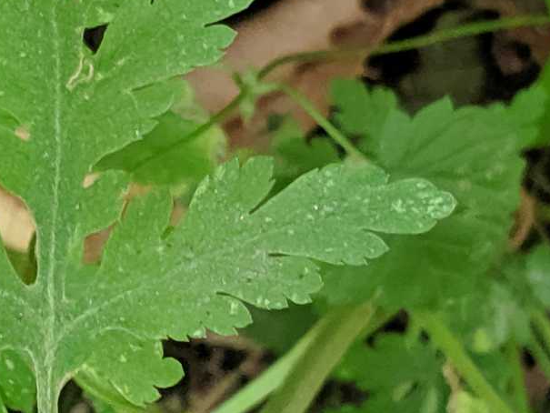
Using depth, how far is the thin green stalk near (x=352, y=55) from the dry leaf fragment near (x=362, y=6)? (in metres)
Answer: The distance from the thin green stalk near (x=352, y=55) to the dry leaf fragment near (x=362, y=6) is 0.009 metres.
